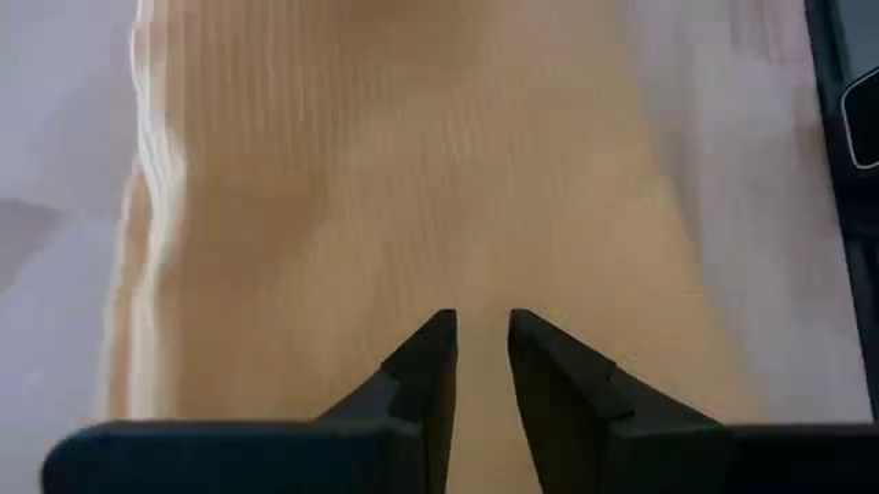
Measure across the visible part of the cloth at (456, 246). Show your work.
Actual span ~ 20.0 cm
Edge pixels: (120, 246), (691, 246)
Apparent span = 691 - 120 = 571 px
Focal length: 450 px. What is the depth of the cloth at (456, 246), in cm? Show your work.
Distance = focal length * actual span / apparent span = 450 * 20.0 / 571 = 15.8 cm
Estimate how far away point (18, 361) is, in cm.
12.4
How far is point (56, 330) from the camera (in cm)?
12.9
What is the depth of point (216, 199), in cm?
13.3
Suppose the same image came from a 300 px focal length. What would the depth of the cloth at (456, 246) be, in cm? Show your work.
Distance = focal length * actual span / apparent span = 300 * 20.0 / 571 = 10.5 cm
